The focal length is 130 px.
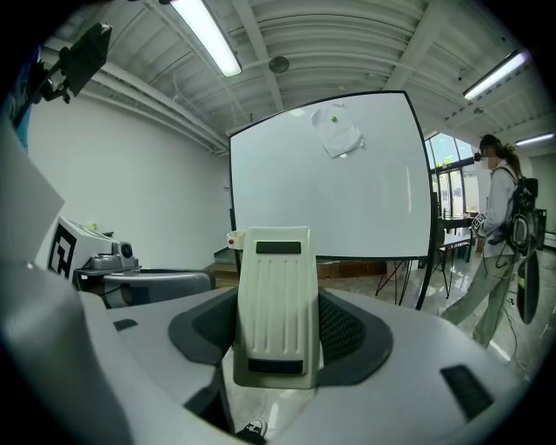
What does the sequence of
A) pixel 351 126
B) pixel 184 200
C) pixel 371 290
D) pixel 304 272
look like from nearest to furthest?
pixel 304 272 → pixel 351 126 → pixel 371 290 → pixel 184 200

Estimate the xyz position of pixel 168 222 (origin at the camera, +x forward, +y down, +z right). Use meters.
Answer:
(1.859, 0.027, -1.841)

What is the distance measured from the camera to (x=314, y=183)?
2.373ft

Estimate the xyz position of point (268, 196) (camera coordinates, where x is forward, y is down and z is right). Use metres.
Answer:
(0.866, -0.158, -0.065)

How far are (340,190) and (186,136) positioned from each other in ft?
9.61

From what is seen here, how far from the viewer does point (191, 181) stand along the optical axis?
2.32 meters

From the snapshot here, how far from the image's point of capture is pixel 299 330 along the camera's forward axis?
8.2 centimetres

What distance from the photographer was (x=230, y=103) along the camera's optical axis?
1731 mm

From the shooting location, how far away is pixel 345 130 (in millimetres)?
599

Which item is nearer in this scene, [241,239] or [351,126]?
[351,126]

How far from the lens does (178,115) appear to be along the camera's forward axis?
4.516 feet

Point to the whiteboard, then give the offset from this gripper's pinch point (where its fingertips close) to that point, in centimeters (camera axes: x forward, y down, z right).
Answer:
[347,209], offset (55.3, -11.5, 38.1)

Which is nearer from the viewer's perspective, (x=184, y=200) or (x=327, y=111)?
(x=327, y=111)

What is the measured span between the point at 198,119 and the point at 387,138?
249.3 centimetres

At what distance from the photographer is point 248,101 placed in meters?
1.83

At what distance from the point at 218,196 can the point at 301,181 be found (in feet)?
9.71

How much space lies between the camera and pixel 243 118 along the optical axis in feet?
6.92

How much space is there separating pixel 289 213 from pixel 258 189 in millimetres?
280
